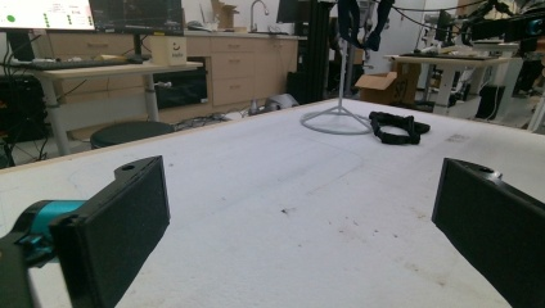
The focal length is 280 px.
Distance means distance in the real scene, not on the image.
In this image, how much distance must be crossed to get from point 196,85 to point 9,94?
1391 mm

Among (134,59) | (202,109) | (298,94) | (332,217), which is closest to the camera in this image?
(332,217)

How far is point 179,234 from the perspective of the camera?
210 millimetres

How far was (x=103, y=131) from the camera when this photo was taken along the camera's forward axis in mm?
1127

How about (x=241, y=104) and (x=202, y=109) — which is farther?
(x=241, y=104)

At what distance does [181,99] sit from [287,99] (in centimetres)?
103.8

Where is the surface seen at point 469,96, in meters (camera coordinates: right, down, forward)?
(1.749, -0.507, 2.456)

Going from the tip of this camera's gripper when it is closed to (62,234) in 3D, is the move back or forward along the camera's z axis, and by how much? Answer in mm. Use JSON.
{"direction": "back", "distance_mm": 61}

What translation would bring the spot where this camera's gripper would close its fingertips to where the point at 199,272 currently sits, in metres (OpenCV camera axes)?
(-0.055, 0.068, 0.062)

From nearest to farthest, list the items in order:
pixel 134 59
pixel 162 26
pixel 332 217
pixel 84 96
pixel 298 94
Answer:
pixel 332 217, pixel 134 59, pixel 162 26, pixel 84 96, pixel 298 94

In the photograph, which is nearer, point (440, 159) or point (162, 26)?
point (440, 159)

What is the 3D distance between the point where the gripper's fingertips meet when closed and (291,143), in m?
0.290

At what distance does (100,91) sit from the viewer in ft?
6.540

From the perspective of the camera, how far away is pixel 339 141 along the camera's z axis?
411 mm

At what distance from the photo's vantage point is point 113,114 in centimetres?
175.7

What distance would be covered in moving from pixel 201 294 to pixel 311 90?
106.28 inches

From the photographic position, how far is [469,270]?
18.2 centimetres

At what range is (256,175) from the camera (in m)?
0.305

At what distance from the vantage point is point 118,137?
1063mm

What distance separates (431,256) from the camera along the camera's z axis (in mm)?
193

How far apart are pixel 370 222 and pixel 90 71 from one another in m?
1.373

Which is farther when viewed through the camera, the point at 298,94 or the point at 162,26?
the point at 298,94

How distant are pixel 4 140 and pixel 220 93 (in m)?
1.927

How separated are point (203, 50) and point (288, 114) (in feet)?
8.062

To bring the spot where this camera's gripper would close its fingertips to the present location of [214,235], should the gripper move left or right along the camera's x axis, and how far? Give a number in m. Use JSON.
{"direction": "left", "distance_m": 0.054}

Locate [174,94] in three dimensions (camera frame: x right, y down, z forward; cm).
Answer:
(-94.2, -57.0, 266.1)

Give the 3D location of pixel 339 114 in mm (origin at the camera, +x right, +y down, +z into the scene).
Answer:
(134, -78, 558)
